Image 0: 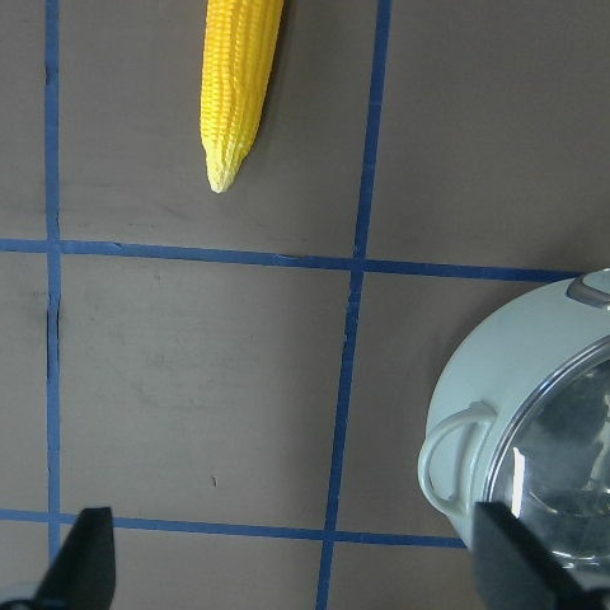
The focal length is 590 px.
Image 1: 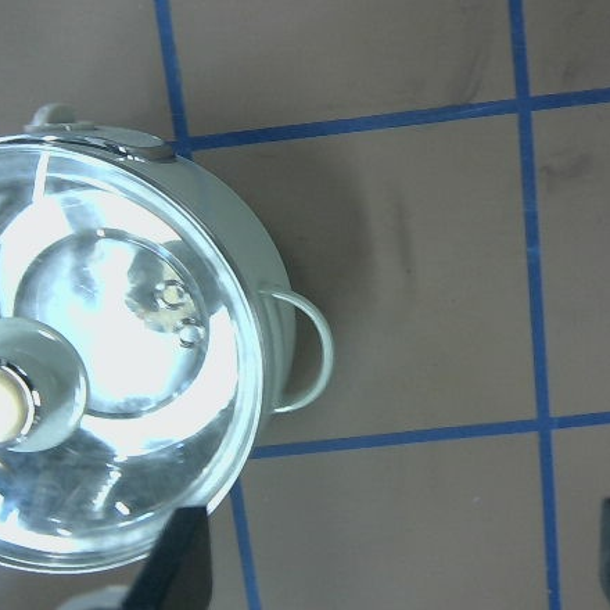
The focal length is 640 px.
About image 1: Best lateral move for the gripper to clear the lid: right.
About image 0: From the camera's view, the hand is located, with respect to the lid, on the left.
